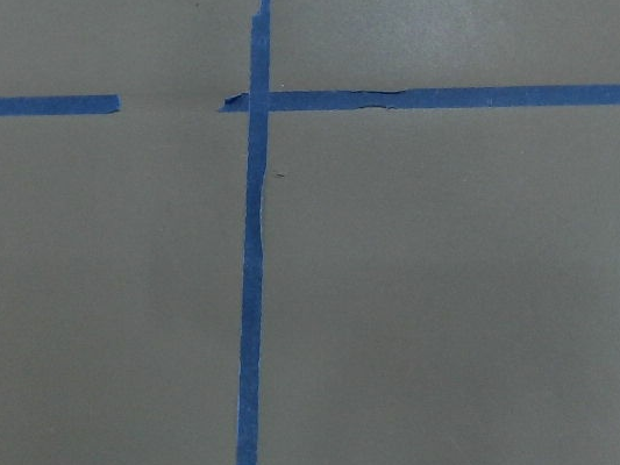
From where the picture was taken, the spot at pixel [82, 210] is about 27.6 cm away.
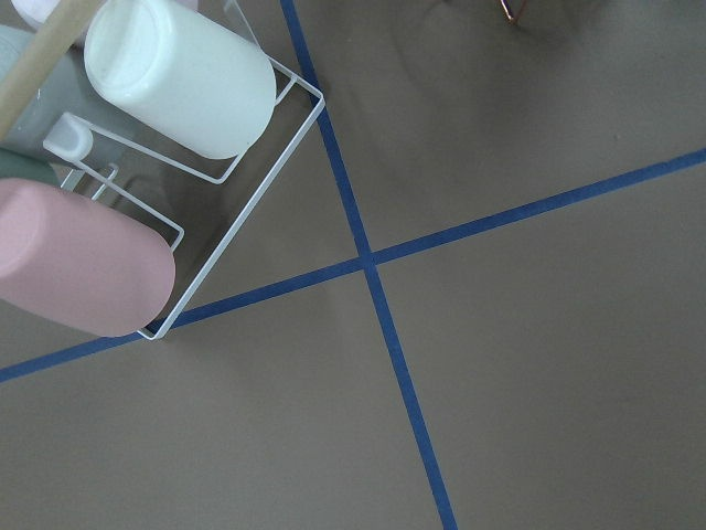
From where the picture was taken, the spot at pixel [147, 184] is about 40.5 cm away.
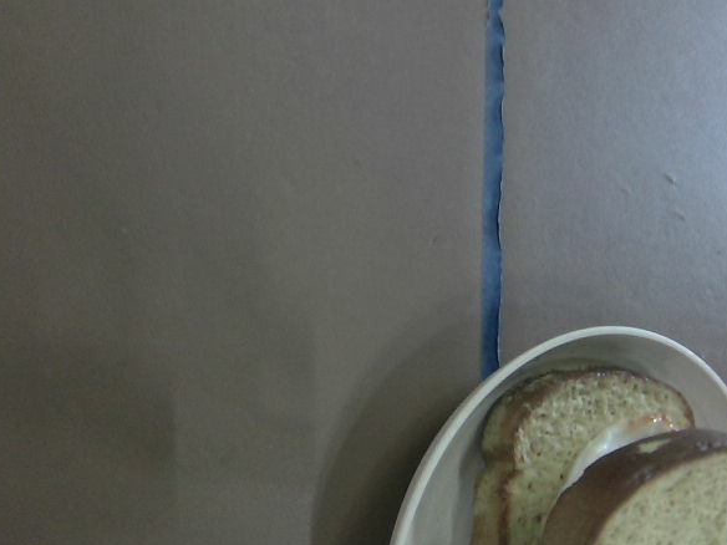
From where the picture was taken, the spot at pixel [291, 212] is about 20.8 cm away.
